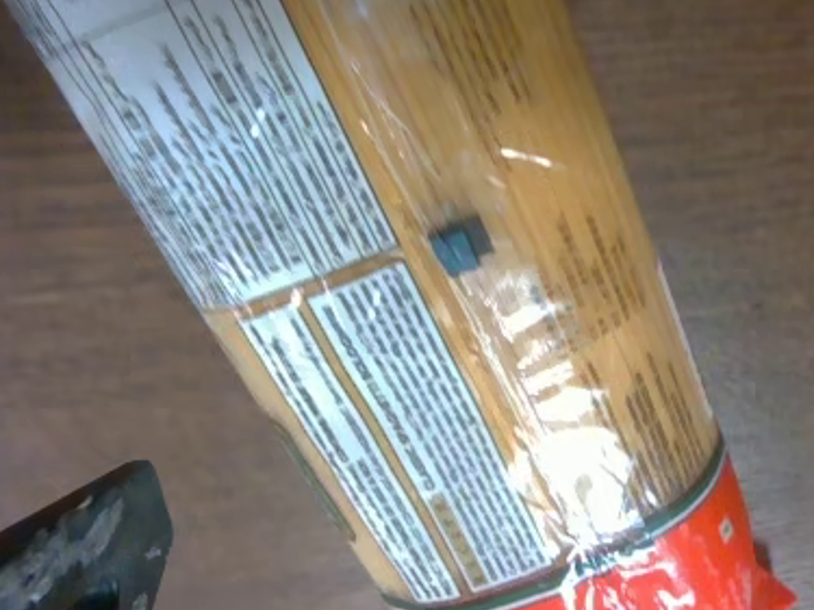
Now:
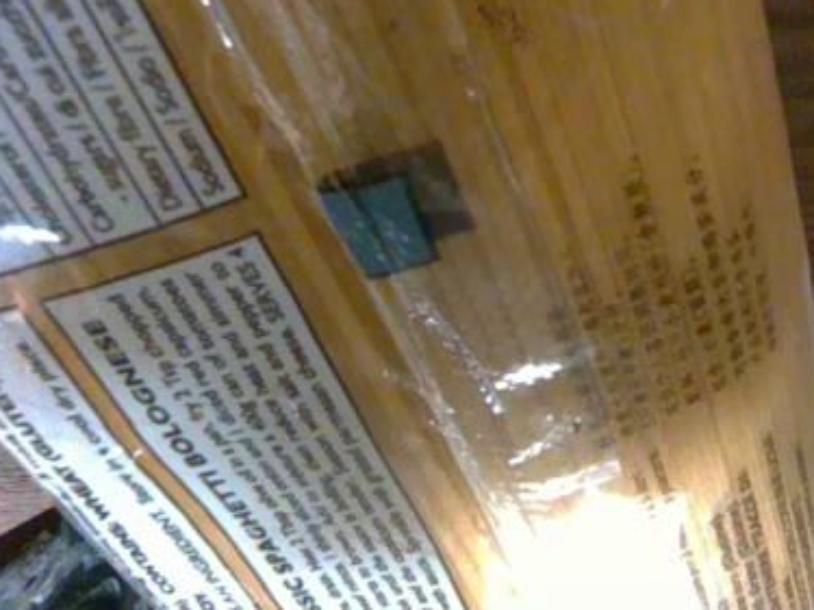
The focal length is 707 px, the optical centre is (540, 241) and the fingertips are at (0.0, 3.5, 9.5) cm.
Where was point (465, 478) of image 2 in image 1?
[497, 378]
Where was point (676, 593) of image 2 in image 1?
[612, 446]
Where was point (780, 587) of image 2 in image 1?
[671, 446]
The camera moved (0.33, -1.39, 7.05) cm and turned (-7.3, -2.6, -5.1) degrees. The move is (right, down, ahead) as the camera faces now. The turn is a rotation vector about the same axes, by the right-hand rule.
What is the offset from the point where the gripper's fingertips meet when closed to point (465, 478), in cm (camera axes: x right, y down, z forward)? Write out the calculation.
In image 1: (497, 378)
Lens distortion: small
Corrected for the turn = (497, 378) rotated by (7.3, 2.6, 5.1) degrees = (522, 283)
Parallax in y = 283 - 478 = -195 px
Pixels from centre = 283 - 241 = 42 px
Depth = (focal length · move down - pixels from centre · move ahead) / parallax = (707 · (-1.39) - 42 · 7.05) / (-195) = (-982.73 - 296.1) / (-195) = -1278.83 / (-195) = 6.6 cm
Right of the camera = (x - centre x) · depth / focal length = (465 - 540) · 6.6 / 707 = -0.7 cm
Down from the camera = (y - centre y) · depth / focal length = (478 - 241) · 6.6 / 707 = 2.2 cm
Offset = (right, down, depth) - fingertips = (-0.7, 2.2, 6.6) - (0.0, 3.5, 9.5) = (-0.7, -1.3, -2.9) cm
Between the fingers? no
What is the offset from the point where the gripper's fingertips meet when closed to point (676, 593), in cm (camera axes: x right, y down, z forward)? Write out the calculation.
In image 1: (612, 446)
Lens distortion: small
Corrected for the turn = (612, 446) rotated by (7.3, 2.6, 5.1) degrees = (628, 359)
Parallax in y = 359 - 593 = -234 px
Pixels from centre = 359 - 241 = 118 px
Depth = (focal length · move down - pixels from centre · move ahead) / parallax = (707 · (-1.39) - 118 · 7.05) / (-234) = (-982.73 - 831.9) / (-234) = -1814.63 / (-234) = 7.8 cm
Right of the camera = (x - centre x) · depth / focal length = (676 - 540) · 7.8 / 707 = 1.5 cm
Down from the camera = (y - centre y) · depth / focal length = (593 - 241) · 7.8 / 707 = 3.9 cm
Offset = (right, down, depth) - fingertips = (1.5, 3.9, 7.8) - (0.0, 3.5, 9.5) = (1.5, 0.4, -1.7) cm
Between the fingers? yes
